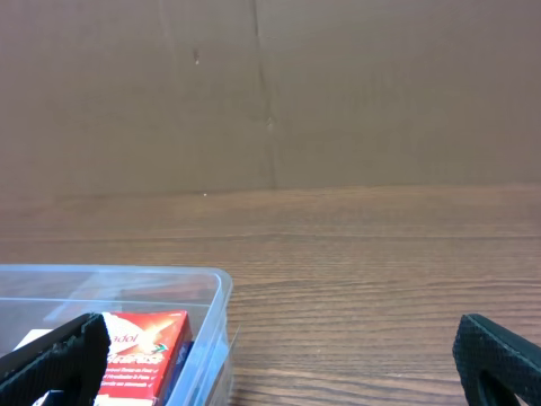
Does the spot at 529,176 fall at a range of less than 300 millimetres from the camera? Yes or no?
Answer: No.
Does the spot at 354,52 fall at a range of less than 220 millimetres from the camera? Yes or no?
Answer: No.
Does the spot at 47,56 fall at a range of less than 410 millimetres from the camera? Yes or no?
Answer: No.
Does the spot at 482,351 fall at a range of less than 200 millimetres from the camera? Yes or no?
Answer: Yes.
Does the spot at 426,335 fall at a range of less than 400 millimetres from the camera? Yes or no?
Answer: Yes.
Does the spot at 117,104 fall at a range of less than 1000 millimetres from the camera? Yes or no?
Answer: Yes.
